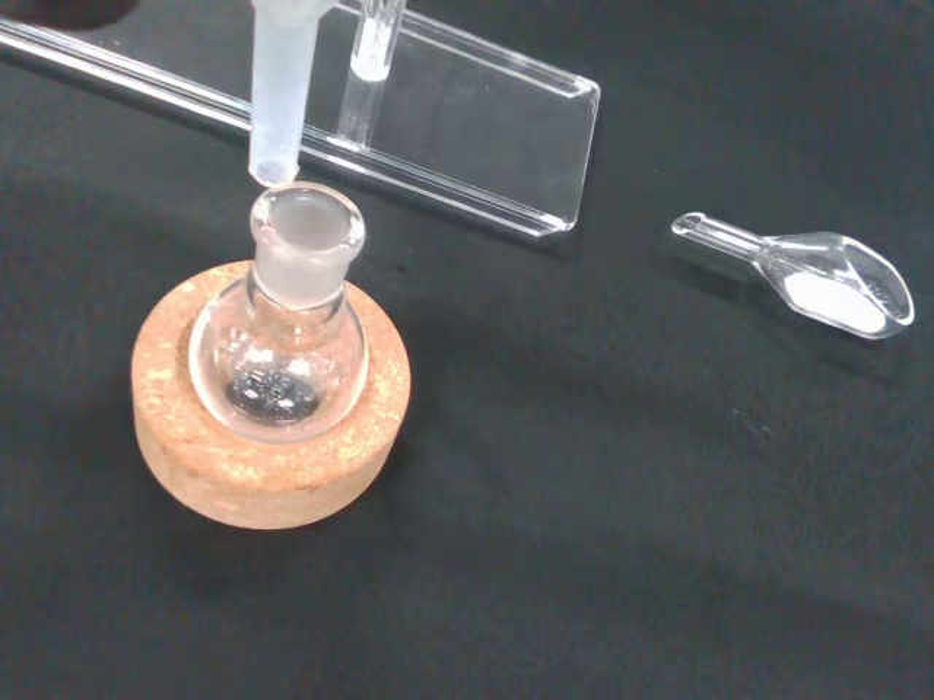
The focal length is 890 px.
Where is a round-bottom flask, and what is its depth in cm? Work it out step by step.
Location: (278, 350)
Endpoints: (202, 312), (353, 312)
Size in pixels = 353 - 202 = 151 px
True size: about 4.1 cm
Distance from the camera = focal length * true size / size in pixels = 890 * 4.1 / 151 = 24.2 cm
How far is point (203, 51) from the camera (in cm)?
35.5
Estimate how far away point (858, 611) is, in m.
0.306
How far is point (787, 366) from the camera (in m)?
0.358
